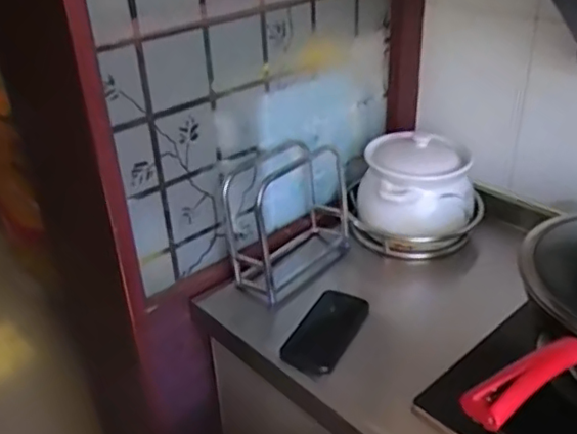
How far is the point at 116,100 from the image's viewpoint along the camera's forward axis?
32.02 inches

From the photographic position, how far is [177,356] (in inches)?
43.01

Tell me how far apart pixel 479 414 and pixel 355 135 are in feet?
2.327

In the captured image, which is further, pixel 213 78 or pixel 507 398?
pixel 213 78

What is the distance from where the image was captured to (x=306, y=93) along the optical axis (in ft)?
3.479

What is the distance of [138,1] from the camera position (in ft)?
2.488

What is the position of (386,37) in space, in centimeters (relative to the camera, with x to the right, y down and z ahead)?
(18.2, -33.5, 113.6)

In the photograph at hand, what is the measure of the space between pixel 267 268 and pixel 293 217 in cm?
17.6

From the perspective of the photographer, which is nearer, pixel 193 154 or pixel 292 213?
pixel 193 154

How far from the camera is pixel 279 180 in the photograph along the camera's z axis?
1.085m

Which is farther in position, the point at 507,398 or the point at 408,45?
the point at 408,45

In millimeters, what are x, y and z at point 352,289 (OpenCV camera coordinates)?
(121, 136, 1152)

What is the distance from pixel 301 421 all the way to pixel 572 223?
694 millimetres

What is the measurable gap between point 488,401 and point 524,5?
0.710 meters

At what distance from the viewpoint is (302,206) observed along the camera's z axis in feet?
3.752

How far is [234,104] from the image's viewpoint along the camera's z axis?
95.8 cm

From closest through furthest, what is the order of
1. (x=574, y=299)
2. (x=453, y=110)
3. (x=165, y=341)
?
1. (x=574, y=299)
2. (x=165, y=341)
3. (x=453, y=110)

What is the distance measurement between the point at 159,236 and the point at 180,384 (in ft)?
1.085

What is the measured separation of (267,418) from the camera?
4.124 feet

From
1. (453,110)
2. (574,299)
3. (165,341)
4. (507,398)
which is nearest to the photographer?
(507,398)

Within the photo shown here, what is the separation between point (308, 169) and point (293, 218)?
0.097 m

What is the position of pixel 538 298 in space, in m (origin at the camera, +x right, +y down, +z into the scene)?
(0.317, 0.103, 0.774)

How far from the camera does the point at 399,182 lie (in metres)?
1.055
